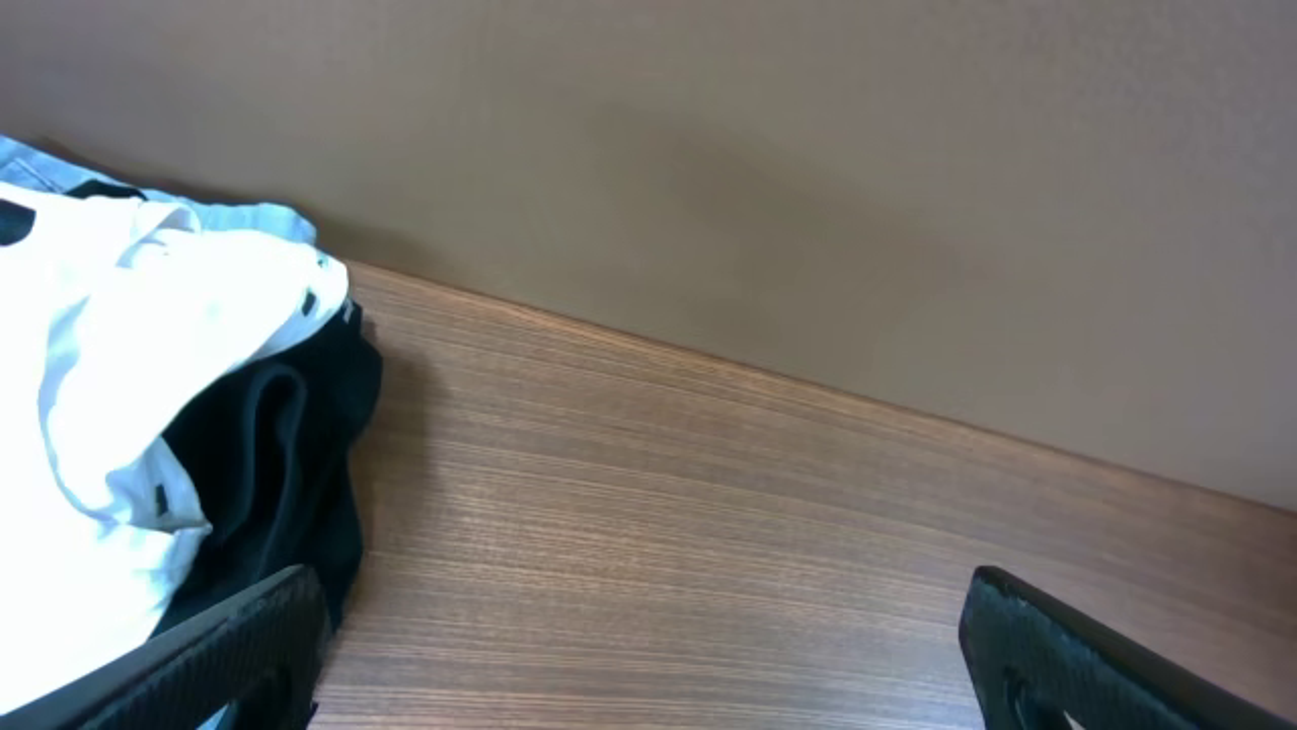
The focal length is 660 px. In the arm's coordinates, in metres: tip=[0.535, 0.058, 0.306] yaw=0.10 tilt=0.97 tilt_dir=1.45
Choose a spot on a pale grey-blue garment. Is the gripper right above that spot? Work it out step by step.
Pale grey-blue garment: pixel (51, 169)
Where the gripper would land: (472, 676)
Gap right in the picture: about -0.256 m
Gap up in the picture: about 0.236 m
Picture right, in the arm's axes = (cos(yaw), sin(yaw)) = (cos(0.10), sin(0.10)) = (0.995, 0.100)
Picture up, in the arm's axes = (-sin(yaw), cos(yaw)) = (-0.100, 0.995)
Move = gap right * picture right + gap up * picture up = -0.256 * (0.995, 0.100) + 0.236 * (-0.100, 0.995) = (-0.278, 0.209) m
Goal = tip + move = (0.535, 0.058) + (-0.278, 0.209) = (0.257, 0.267) m
Distance to move = sqrt((-0.278)^2 + 0.209^2) = 0.348 m
Lined up (within 0.02 m)? 0.348 >= 0.02, so no
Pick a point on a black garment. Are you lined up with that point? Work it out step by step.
Black garment: pixel (258, 436)
Where the gripper would land: (472, 676)
Gap right in the picture: about -0.105 m
Gap up in the picture: about 0.080 m
Picture right, in the arm's axes = (cos(yaw), sin(yaw)) = (cos(0.10), sin(0.10)) = (0.995, 0.100)
Picture up, in the arm's axes = (-sin(yaw), cos(yaw)) = (-0.100, 0.995)
Move = gap right * picture right + gap up * picture up = -0.105 * (0.995, 0.100) + 0.080 * (-0.100, 0.995) = (-0.112, 0.069) m
Goal = tip + move = (0.535, 0.058) + (-0.112, 0.069) = (0.423, 0.127) m
Distance to move = sqrt((-0.112)^2 + 0.069^2) = 0.132 m
Lined up (within 0.02 m)? 0.132 >= 0.02, so no
